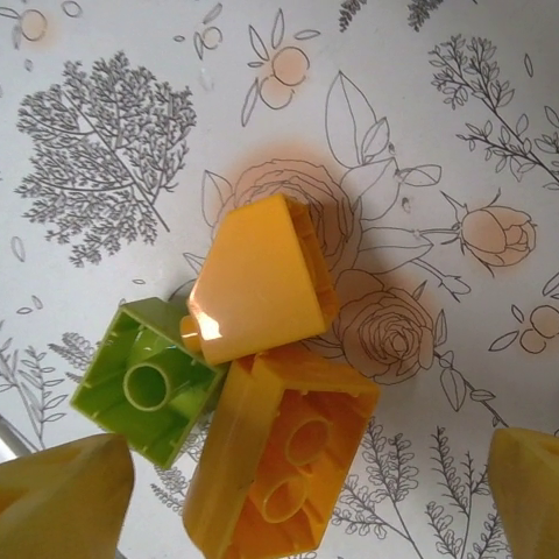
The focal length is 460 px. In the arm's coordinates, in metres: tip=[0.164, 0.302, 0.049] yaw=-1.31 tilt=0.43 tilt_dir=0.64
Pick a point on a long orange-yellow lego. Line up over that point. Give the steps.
Long orange-yellow lego: at (278, 465)
Where the gripper would land: (322, 422)
Gap right in the picture ≈ -0.010 m
Gap up in the picture ≈ -0.010 m
Picture right, in the arm's axes = (cos(yaw), sin(yaw)) = (cos(-1.31), sin(-1.31)) = (0.258, -0.966)
Picture up, in the arm's axes = (-sin(yaw), cos(yaw)) = (0.966, 0.258)
Move = gap right × picture right + gap up × picture up = -0.010 × (0.258, -0.966) + (-0.010) × (0.966, 0.258) = (-0.012, 0.007) m
Target = tip + move = (0.164, 0.302) + (-0.012, 0.007) = (0.152, 0.309) m
Distance to move = √((-0.012)² + 0.007²) = 0.014 m
Lined up already (within 0.02 m)? 0.014 < 0.02, so yes
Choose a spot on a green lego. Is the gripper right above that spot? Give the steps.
Green lego: at (150, 379)
Where the gripper would land: (322, 422)
Gap right in the picture ≈ -0.046 m
Gap up in the picture ≈ 0.008 m
Picture right, in the arm's axes = (cos(yaw), sin(yaw)) = (cos(-1.31), sin(-1.31)) = (0.258, -0.966)
Picture up, in the arm's axes = (-sin(yaw), cos(yaw)) = (0.966, 0.258)
Move = gap right × picture right + gap up × picture up = -0.046 × (0.258, -0.966) + 0.008 × (0.966, 0.258) = (-0.004, 0.046) m
Target = tip + move = (0.164, 0.302) + (-0.004, 0.046) = (0.160, 0.348) m
Distance to move = √((-0.004)² + 0.046²) = 0.046 m
Lined up (within 0.02 m)? 0.046 ≥ 0.02, so no
